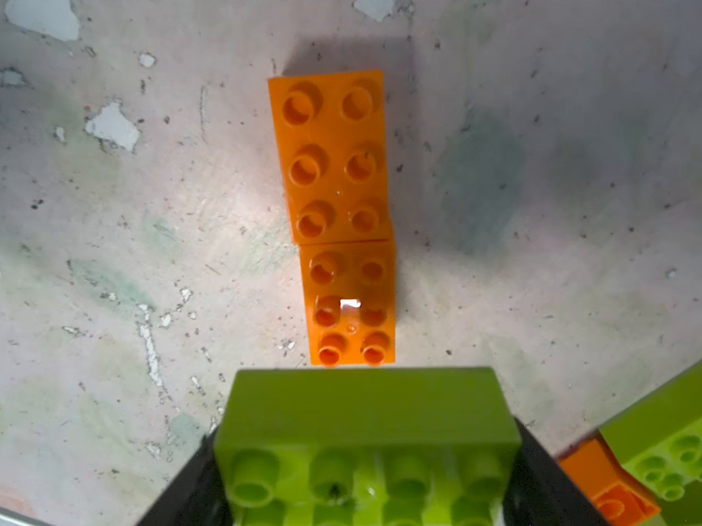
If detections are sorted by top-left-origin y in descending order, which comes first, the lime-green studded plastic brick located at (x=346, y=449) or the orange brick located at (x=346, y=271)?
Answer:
the lime-green studded plastic brick
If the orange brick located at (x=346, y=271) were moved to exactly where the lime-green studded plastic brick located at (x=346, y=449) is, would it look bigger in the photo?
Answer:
yes
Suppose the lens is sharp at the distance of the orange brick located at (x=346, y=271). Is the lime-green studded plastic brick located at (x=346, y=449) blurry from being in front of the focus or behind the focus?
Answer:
in front of the focus
